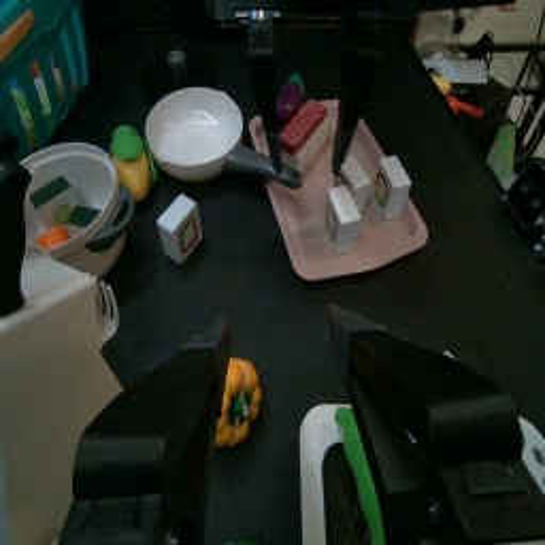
- Which has the larger depth value, the spot at (120,356) or the yellow pepper located at (241,401)?
= spot at (120,356)
- Are the camera and the pink tray located at (320,252) separated by more than 20 centimetres?
= Yes.
- Estimate the camera's range to the small white plate located at (203,133). Give it in cm. No need to be exact. Leave out the unit.
= 43
- What's the distance from my viewpoint to the white bowl located at (64,192) (cm)? No need to be exact. Leave out the unit.
= 34
- i need the depth for the spot at (9,303)
Give it in cm. No need to be exact. Leave out the unit.
= 15
